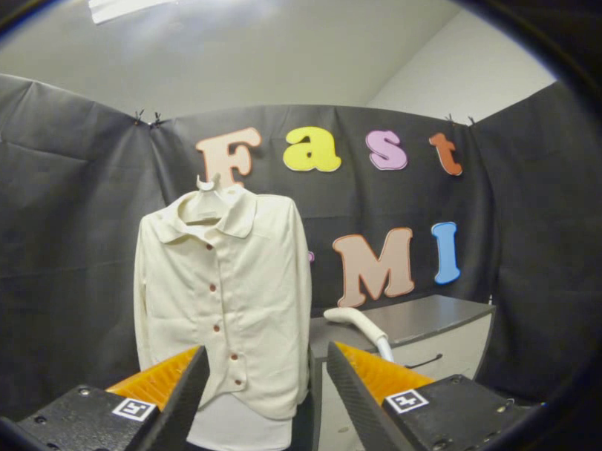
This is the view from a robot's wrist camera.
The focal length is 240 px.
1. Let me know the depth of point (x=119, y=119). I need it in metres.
Approx. 0.670 metres.
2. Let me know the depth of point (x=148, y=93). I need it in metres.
Approx. 1.668 metres.
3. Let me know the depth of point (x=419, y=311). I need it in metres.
Approx. 0.594 metres.
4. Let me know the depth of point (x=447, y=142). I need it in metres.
Approx. 1.102 metres.
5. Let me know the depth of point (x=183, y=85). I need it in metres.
Approx. 1.758 metres.
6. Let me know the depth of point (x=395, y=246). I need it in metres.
Approx. 0.931 metres.
